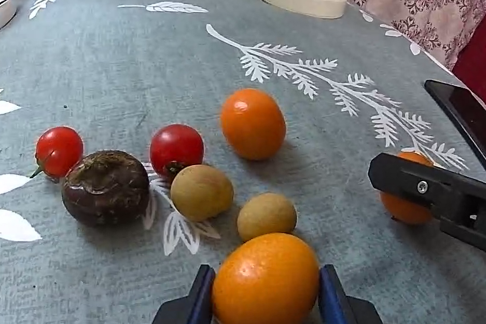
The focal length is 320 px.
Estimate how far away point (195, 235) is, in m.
0.145
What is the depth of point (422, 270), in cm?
15.1
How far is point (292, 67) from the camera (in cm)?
25.7
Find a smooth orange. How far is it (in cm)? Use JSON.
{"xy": [265, 288], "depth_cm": 10.0}
